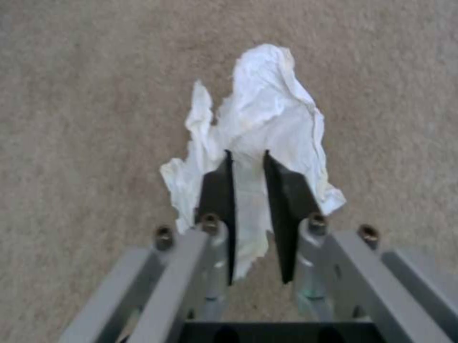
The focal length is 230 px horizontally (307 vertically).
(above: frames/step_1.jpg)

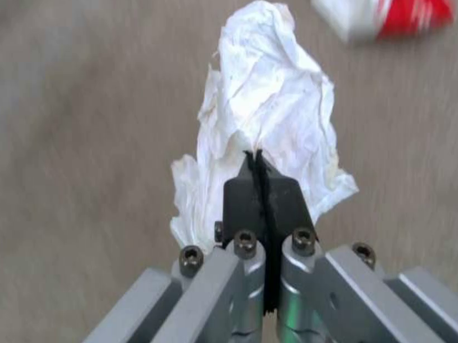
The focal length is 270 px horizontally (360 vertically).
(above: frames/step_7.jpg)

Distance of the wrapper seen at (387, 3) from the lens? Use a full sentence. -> The distance from the camera to the wrapper seen at (387, 3) is 26.9 cm.
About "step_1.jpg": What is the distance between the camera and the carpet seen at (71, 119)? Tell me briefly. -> The depth of the carpet seen at (71, 119) is 18.1 cm.
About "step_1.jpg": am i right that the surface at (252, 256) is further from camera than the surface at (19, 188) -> no
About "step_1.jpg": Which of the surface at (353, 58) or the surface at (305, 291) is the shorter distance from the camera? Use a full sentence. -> Comparing the surface at (353, 58) with the surface at (305, 291), the nearer to the camera is the surface at (305, 291).
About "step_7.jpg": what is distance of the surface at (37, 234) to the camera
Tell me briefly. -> The surface at (37, 234) sits 30.0 cm from the camera.
